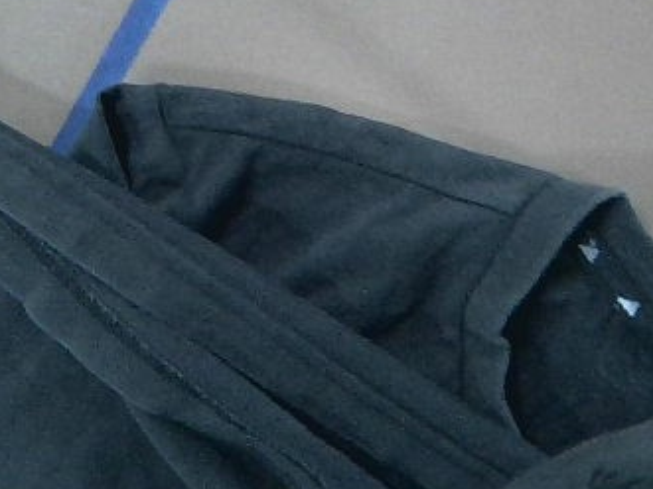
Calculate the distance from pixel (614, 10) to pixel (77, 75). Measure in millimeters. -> roughly 170 mm
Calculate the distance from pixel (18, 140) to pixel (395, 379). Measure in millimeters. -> roughly 143 mm
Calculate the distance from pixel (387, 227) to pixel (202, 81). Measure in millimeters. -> roughly 76 mm
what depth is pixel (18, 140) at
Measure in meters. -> roughly 0.288 m
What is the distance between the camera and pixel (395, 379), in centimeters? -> roughly 29.2 cm
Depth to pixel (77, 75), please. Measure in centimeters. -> roughly 29.6 cm
